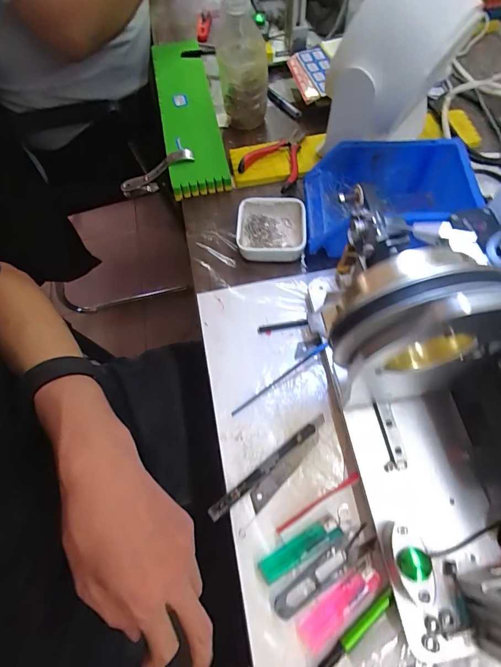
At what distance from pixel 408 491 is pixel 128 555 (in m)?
0.236

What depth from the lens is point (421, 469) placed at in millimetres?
345

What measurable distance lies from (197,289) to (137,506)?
0.866 feet

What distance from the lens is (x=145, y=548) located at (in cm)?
25.0

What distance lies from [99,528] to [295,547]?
173 mm

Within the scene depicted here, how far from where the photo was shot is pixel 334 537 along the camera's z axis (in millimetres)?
337

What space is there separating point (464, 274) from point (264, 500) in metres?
0.261

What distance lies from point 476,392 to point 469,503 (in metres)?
0.096

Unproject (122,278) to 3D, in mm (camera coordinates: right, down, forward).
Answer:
(-502, -218, 1506)

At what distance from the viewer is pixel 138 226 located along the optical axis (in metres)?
1.446

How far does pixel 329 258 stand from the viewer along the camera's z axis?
1.531ft

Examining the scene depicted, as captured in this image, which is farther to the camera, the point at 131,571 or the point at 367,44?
the point at 367,44

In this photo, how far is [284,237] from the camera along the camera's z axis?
479 mm

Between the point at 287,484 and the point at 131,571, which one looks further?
the point at 287,484

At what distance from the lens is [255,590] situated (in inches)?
12.82

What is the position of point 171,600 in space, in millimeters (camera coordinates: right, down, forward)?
(-51, 172, 246)

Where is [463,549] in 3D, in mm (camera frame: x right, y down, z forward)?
(176, 179, 316)

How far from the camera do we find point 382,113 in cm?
47.7

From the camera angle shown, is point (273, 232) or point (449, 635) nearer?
point (449, 635)

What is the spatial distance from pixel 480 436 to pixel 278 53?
0.661 meters

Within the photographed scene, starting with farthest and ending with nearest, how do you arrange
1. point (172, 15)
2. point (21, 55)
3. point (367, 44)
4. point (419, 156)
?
point (172, 15) → point (21, 55) → point (419, 156) → point (367, 44)

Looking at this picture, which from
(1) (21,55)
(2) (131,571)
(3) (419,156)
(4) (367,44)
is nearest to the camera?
(2) (131,571)

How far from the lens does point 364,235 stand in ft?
1.049
